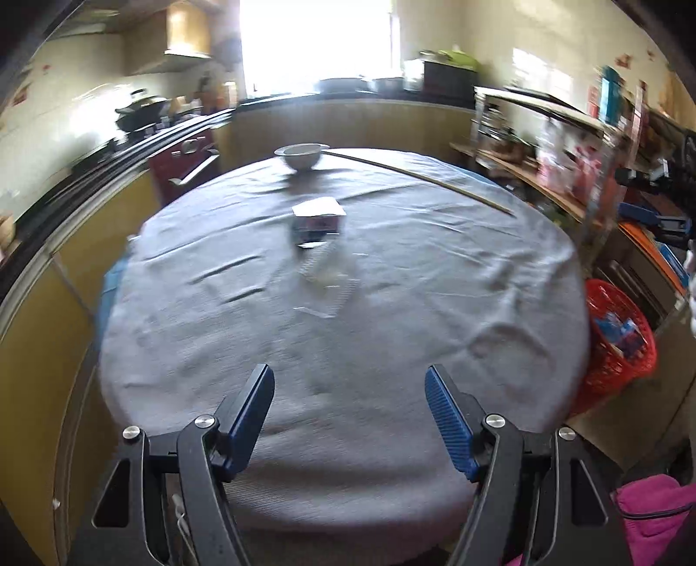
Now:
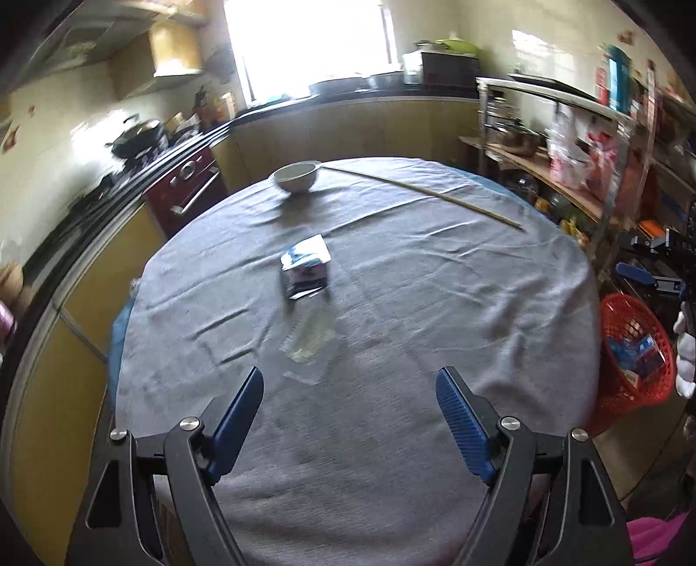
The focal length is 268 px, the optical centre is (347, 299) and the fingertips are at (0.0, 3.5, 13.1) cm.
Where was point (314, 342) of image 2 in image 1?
[326, 283]
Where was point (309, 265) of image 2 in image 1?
[324, 216]
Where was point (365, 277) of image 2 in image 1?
[372, 235]
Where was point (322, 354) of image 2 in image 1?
[335, 292]
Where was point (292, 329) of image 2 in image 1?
[303, 272]
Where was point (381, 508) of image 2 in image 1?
[403, 439]
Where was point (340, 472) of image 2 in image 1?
[357, 402]
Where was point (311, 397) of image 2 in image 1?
[326, 330]
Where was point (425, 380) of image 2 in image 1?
[434, 317]
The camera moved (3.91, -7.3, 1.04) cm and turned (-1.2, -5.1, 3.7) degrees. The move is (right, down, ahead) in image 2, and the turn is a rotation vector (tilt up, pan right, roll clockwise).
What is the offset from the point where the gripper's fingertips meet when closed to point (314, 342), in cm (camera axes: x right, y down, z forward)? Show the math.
In image 1: (326, 283)
Lens distortion: small
Corrected for the turn = (326, 283) rotated by (1.2, 5.1, -3.7) degrees = (349, 278)
Shift in y = 278 − 342 = -64 px
Pixels from centre = 278 − 299 = -21 px
Depth = (focal length × move down − pixels from centre × move ahead) / shift = (268 × (-7.3) − (-21) × 1.04) / (-64) = (-1956.4 − (-21.84)) / (-64) = -1934.56 / (-64) = 30.2 cm
Right of the camera = (x − centre x) × depth / focal length = (314 − 347) × 30.2 / 268 = -3.7 cm
Down from the camera = (y − centre y) × depth / focal length = (342 − 299) × 30.2 / 268 = 4.8 cm
From the fingertips = (right, down, depth) − fingertips = (-3.7, 4.8, 30.2) − (0.0, 3.5, 13.1) = (-3.7, 1.3, 17.1) cm
Is that point where the fingertips would close? no
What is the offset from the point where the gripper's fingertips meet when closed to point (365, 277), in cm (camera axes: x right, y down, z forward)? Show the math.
In image 1: (372, 235)
Lens distortion: small
Corrected for the turn = (372, 235) rotated by (1.2, 5.1, -3.7) degrees = (392, 226)
Shift in y = 226 − 277 = -51 px
Pixels from centre = 226 − 299 = -73 px
Depth = (focal length × move down − pixels from centre × move ahead) / shift = (268 × (-7.3) − (-73) × 1.04) / (-51) = (-1956.4 − (-75.92)) / (-51) = -1880.48 / (-51) = 36.9 cm
Right of the camera = (x − centre x) × depth / focal length = (365 − 347) × 36.9 / 268 = 2.5 cm
Down from the camera = (y − centre y) × depth / focal length = (277 − 299) × 36.9 / 268 = -3.0 cm
From the fingertips = (right, down, depth) − fingertips = (2.5, -3.0, 36.9) − (0.0, 3.5, 13.1) = (2.5, -6.5, 23.8) cm
Is that point where the fingertips would close? no
